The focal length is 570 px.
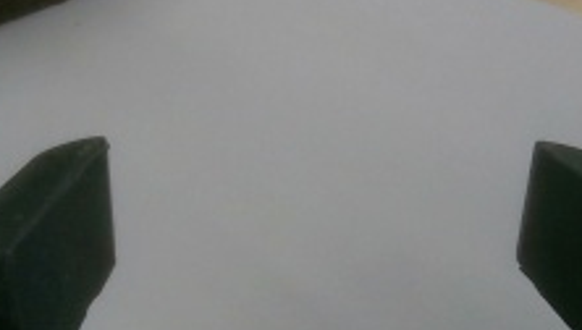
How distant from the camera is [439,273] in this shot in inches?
9.99

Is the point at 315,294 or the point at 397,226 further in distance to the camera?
the point at 397,226

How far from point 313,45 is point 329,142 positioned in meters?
0.094

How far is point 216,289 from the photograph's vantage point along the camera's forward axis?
0.244 meters

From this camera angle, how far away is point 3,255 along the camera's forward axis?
65mm

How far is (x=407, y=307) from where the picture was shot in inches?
9.51

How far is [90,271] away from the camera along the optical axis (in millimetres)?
89

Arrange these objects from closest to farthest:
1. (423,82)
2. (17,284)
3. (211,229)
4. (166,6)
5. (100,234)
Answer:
(17,284) → (100,234) → (211,229) → (423,82) → (166,6)

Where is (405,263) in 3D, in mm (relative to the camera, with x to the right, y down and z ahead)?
(50, 43, 257)

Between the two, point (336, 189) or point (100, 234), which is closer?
point (100, 234)

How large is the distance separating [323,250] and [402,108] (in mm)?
113

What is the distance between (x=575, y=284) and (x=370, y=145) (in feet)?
0.721

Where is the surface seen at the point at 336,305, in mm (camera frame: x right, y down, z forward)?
(19, 58, 241)

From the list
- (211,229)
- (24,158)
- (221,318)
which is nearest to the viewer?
(221,318)

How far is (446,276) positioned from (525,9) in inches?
9.99

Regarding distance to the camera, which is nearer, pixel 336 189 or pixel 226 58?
pixel 336 189

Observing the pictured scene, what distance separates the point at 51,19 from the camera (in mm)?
392

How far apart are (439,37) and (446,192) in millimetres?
142

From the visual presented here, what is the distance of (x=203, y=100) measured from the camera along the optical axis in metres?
0.333

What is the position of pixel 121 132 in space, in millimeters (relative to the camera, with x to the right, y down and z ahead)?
(-94, -18, 311)

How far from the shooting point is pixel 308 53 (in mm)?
370

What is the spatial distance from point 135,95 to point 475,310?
0.712ft

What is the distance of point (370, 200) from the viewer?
0.283 m
